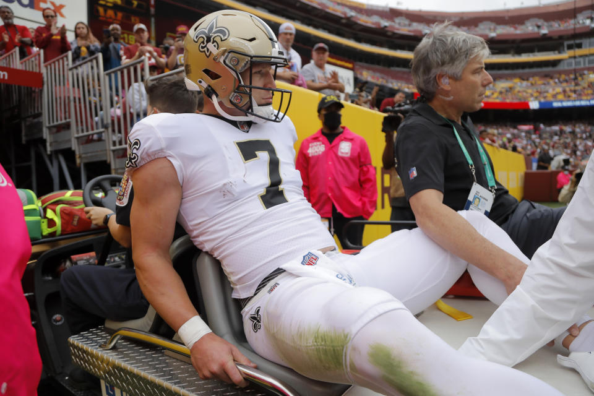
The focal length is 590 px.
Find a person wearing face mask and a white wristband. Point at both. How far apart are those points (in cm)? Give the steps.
Person wearing face mask: at (338, 172), depth ≈ 407.9 cm
White wristband: at (193, 331), depth ≈ 162.5 cm
Offset in the image plane ≈ 78.0 cm
Depth offset = 407.9 − 162.5 = 245.4 cm
Total distance = √(offset in the image plane² + depth offset²) = √(78.0² + 245.4²) = 257.5 cm
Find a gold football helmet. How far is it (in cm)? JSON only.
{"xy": [232, 58], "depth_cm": 179.7}
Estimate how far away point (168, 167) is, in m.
1.699
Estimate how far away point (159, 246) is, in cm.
171.8
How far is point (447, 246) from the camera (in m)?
1.950
